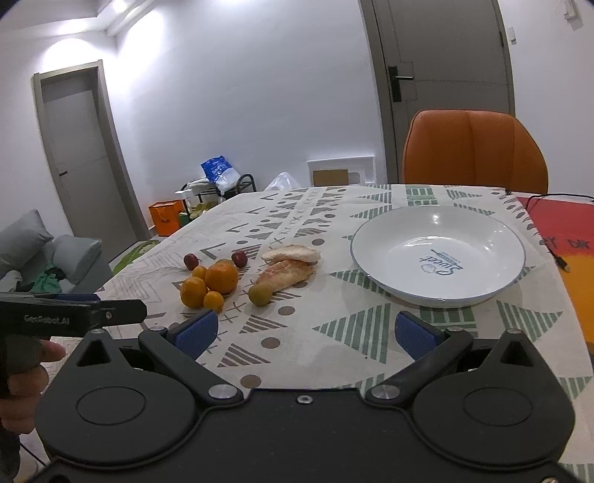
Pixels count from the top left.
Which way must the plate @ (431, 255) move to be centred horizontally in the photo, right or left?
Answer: left
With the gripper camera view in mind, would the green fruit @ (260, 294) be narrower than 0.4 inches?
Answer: no
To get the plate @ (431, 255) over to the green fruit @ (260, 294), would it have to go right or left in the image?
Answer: left
